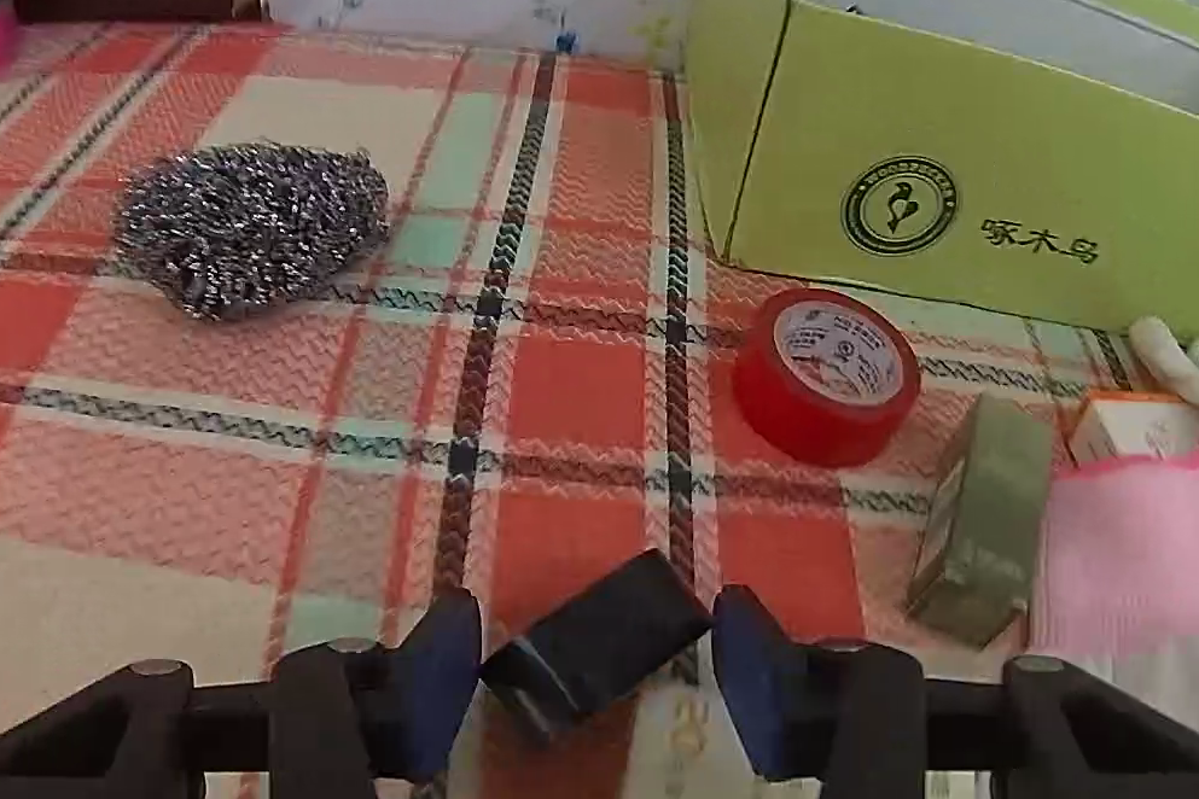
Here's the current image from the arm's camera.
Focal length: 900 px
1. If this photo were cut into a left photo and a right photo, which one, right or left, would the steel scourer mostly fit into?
left
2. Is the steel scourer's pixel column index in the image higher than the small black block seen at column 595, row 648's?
no
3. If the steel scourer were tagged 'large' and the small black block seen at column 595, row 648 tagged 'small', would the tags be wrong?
no
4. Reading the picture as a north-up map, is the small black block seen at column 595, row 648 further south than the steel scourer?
yes
